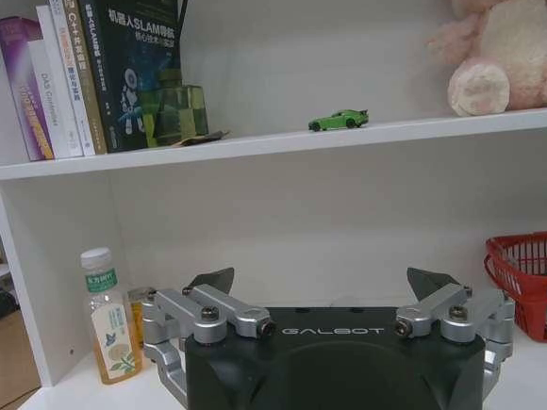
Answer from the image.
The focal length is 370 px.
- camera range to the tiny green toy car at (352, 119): 48.4 cm.
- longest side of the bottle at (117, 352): 20.5 cm.
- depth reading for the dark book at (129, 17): 55.9 cm.
